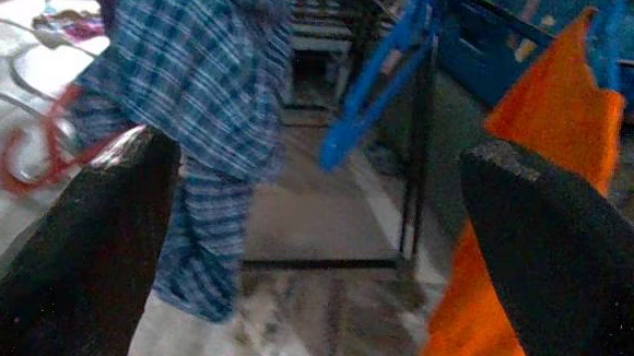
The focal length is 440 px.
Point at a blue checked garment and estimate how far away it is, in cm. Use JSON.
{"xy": [195, 64], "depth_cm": 34.8}
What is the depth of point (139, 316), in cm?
8.1
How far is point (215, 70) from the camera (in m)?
0.355
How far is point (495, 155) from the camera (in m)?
0.091
